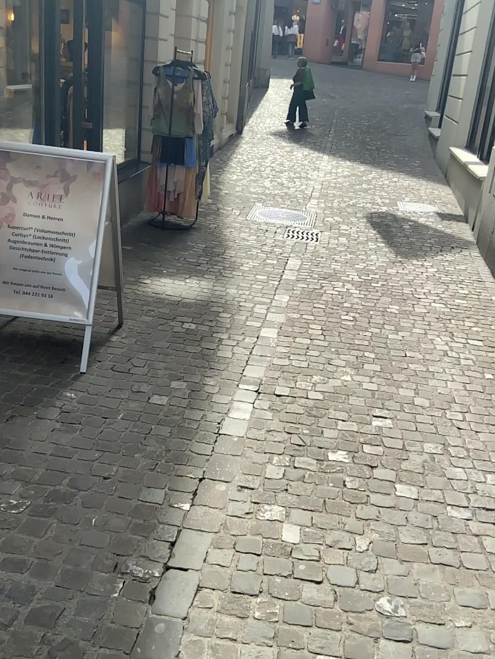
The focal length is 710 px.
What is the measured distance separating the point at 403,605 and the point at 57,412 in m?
1.76

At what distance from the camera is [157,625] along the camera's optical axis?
208 cm

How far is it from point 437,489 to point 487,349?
203cm

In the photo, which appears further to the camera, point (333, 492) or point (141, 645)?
point (333, 492)

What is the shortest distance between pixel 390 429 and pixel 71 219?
6.50 ft

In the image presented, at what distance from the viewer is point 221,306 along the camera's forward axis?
484 centimetres

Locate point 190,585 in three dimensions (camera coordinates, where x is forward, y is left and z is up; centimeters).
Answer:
(226, 18, -81)

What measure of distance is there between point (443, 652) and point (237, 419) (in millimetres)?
1542

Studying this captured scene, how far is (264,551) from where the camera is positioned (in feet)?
8.04

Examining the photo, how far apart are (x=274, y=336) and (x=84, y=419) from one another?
1533 mm

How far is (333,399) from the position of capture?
368cm

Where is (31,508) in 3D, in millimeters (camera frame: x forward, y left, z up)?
(2539, 771, -641)

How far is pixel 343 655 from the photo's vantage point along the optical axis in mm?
2029

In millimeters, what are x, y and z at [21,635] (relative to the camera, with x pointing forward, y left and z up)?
(1988, 630, -852)

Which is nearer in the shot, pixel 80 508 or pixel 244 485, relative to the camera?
pixel 80 508

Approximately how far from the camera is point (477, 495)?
9.57ft

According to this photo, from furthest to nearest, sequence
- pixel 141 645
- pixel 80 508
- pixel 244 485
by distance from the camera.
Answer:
pixel 244 485 → pixel 80 508 → pixel 141 645

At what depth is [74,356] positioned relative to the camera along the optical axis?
3.85m

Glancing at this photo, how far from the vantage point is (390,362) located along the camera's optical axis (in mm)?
4231

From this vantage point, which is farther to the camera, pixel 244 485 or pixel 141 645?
pixel 244 485

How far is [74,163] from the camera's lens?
380 centimetres

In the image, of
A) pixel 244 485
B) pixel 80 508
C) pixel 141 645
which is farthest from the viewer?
pixel 244 485

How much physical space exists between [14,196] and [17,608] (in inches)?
92.0
